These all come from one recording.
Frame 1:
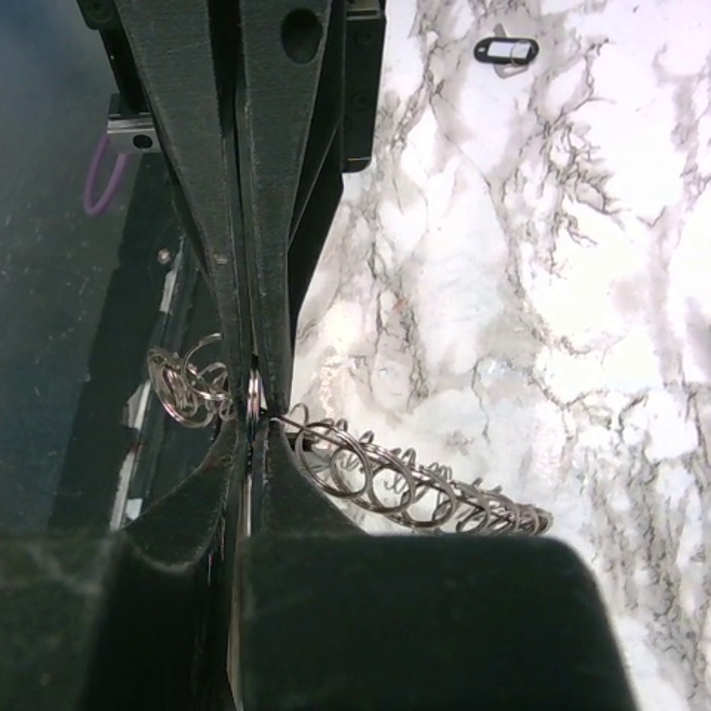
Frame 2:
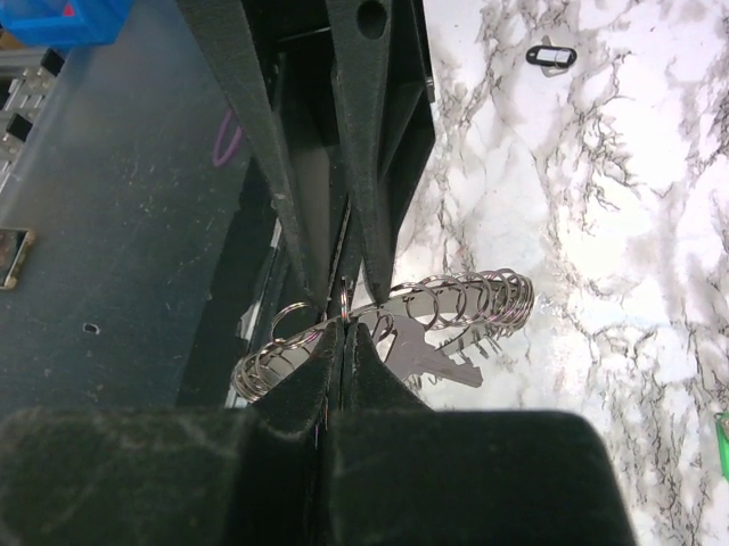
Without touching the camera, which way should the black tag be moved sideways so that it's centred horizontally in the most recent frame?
left
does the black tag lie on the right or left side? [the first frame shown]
right
